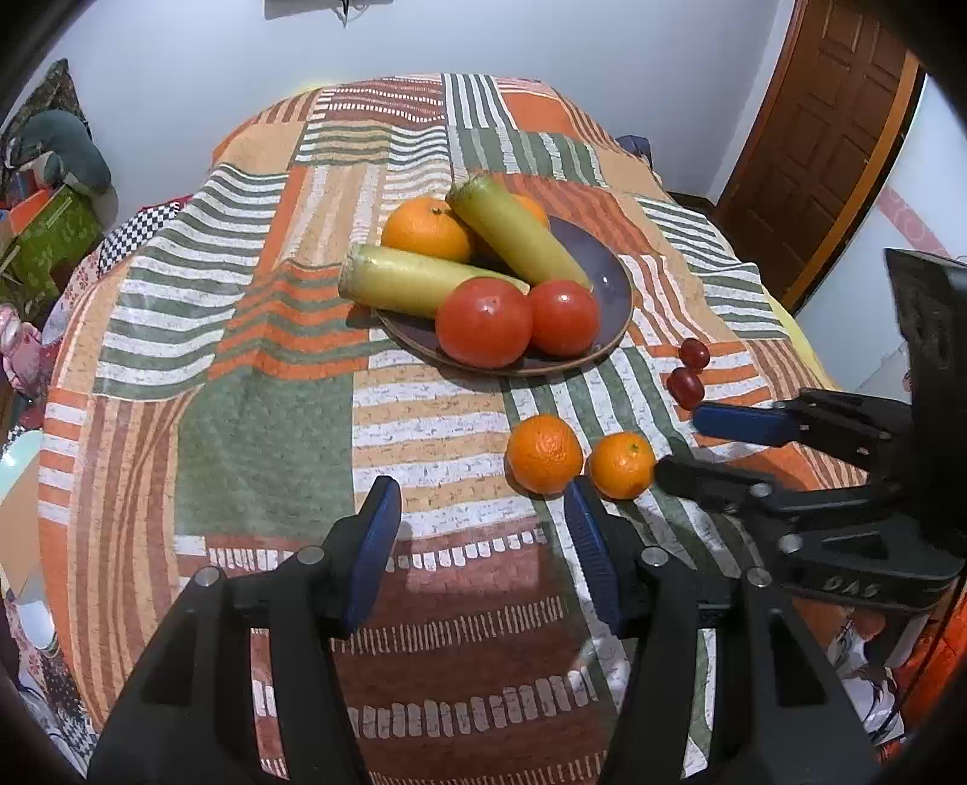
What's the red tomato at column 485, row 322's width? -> 4.8 cm.
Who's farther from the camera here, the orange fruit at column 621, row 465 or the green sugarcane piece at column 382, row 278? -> The green sugarcane piece.
